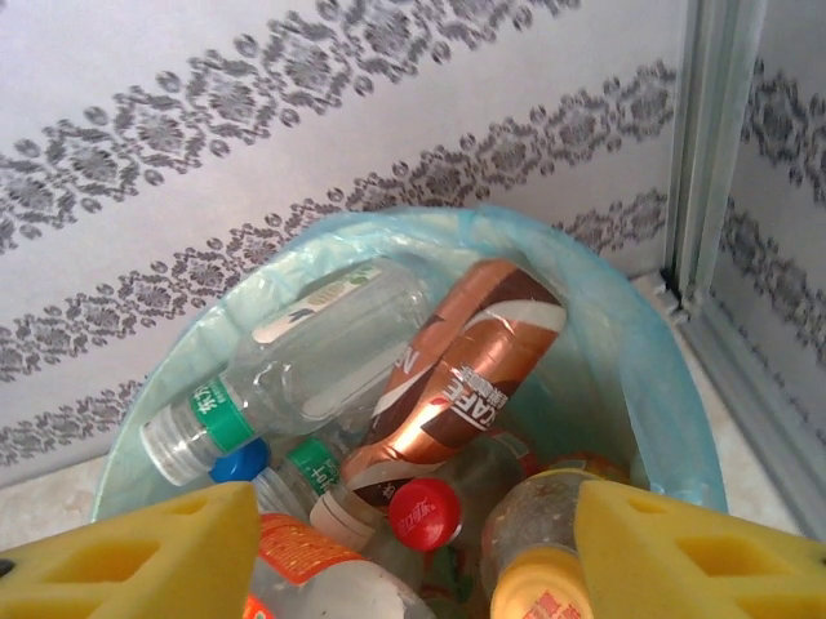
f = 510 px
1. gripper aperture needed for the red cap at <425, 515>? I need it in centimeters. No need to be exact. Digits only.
3
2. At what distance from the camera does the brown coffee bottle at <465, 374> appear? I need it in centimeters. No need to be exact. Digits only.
24
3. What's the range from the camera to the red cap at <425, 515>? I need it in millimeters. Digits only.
213
